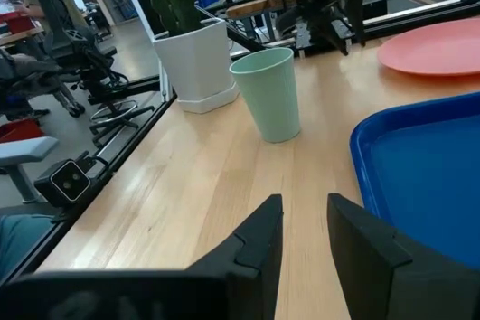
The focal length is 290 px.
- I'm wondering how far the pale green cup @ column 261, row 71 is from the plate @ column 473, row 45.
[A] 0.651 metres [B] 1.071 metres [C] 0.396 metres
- C
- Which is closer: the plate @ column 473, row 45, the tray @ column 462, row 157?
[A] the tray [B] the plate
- A
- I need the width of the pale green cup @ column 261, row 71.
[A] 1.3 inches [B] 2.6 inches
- B
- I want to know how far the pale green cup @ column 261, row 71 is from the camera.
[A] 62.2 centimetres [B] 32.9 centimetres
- B
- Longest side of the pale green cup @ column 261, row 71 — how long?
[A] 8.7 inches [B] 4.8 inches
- B
